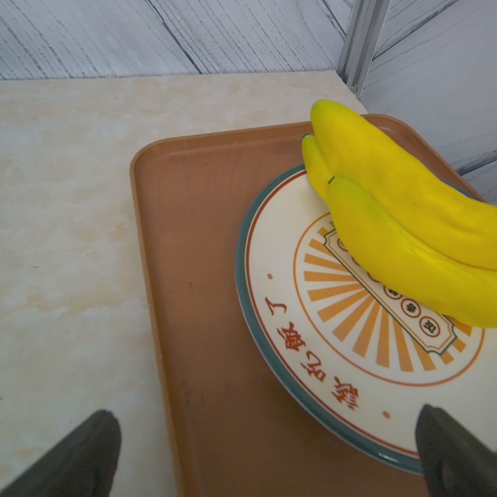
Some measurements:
- How much space is there between your fingertips and the patterned plate near 364,354, in mm?
- 86 mm
- does the brown tray near 249,445 fall within 150 mm of gripper tips
- yes
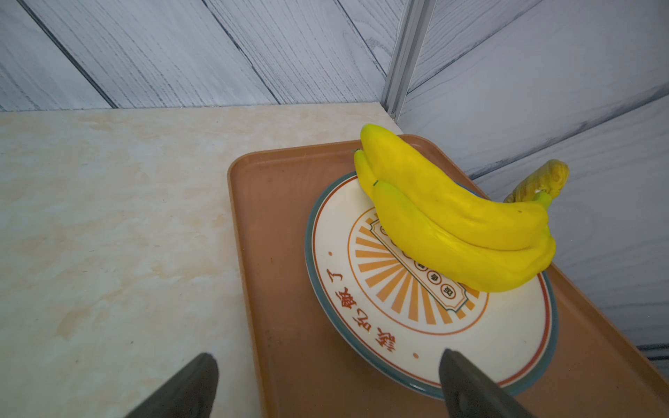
- How much space is there between your fingertips and the patterned plate near 398,309, in mm?
- 89 mm
- does the brown tray near 317,379 fall within 40 mm of gripper tips
- no
